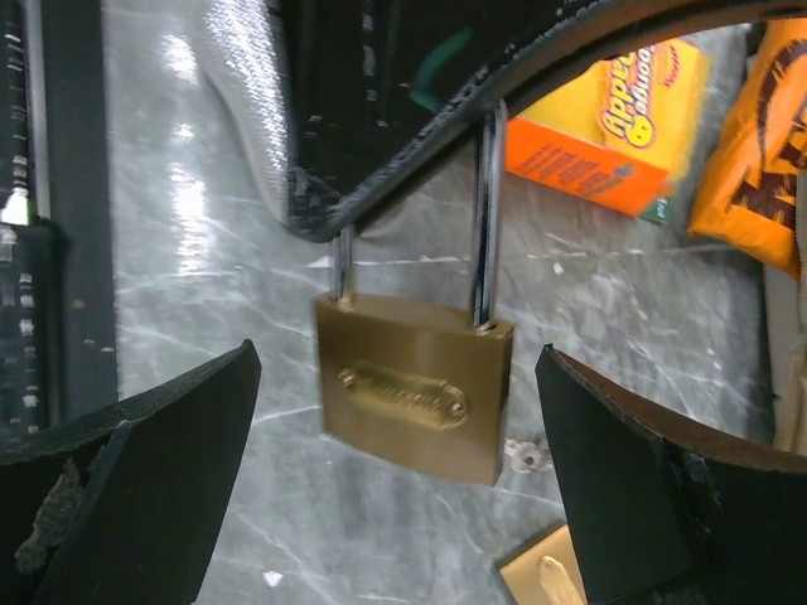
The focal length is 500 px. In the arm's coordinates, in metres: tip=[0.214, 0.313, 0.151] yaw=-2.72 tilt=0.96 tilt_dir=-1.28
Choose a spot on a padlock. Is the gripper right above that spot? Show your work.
Padlock: pixel (412, 371)
Where the gripper would land: (395, 361)
Gap right in the picture ≈ 0.002 m
Gap up in the picture ≈ -0.001 m
Picture right, in the arm's axes = (cos(yaw), sin(yaw)) = (cos(-2.72), sin(-2.72)) = (-0.912, -0.409)
Picture up, in the arm's axes = (-sin(yaw), cos(yaw)) = (0.409, -0.912)
Move = gap right * picture right + gap up * picture up = 0.002 * (-0.912, -0.409) + (-0.001) * (0.409, -0.912) = (-0.002, 0.000) m
Target = tip + move = (0.214, 0.313) + (-0.002, 0.000) = (0.212, 0.313) m
Distance to move = sqrt((-0.002)^2 + 0.000^2) = 0.002 m
Lined up (within 0.02 m)? 0.002 < 0.02, so yes
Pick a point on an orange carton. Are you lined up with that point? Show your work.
Orange carton: pixel (607, 139)
Where the gripper would land: (395, 361)
Gap right in the picture ≈ 0.116 m
Gap up in the picture ≈ 0.106 m
Picture right, in the arm's axes = (cos(yaw), sin(yaw)) = (cos(-2.72), sin(-2.72)) = (-0.912, -0.409)
Picture up, in the arm's axes = (-sin(yaw), cos(yaw)) = (0.409, -0.912)
Move = gap right * picture right + gap up * picture up = 0.116 * (-0.912, -0.409) + 0.106 * (0.409, -0.912) = (-0.062, -0.144) m
Target = tip + move = (0.214, 0.313) + (-0.062, -0.144) = (0.152, 0.169) m
Distance to move = sqrt((-0.062)^2 + (-0.144)^2) = 0.157 m
Lined up (within 0.02 m)? 0.157 >= 0.02, so no
